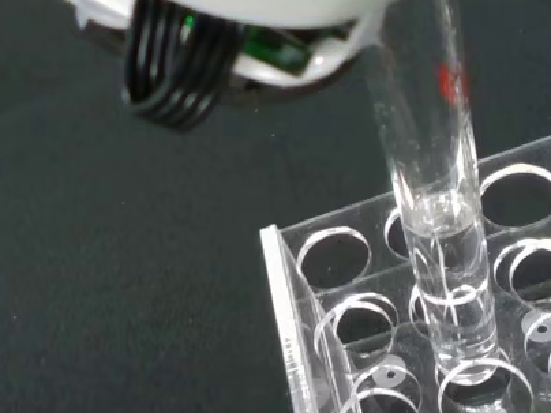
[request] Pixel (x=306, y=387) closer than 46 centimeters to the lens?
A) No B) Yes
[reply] B
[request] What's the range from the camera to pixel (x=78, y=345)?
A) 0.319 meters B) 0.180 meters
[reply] A
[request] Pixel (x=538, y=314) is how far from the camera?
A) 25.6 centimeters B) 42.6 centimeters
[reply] A
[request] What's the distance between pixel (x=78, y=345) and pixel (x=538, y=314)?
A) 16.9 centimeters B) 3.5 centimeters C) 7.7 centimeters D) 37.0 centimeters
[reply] A
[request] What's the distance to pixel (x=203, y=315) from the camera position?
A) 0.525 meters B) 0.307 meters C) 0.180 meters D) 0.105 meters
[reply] B
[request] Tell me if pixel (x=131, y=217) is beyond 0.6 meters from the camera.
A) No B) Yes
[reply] A
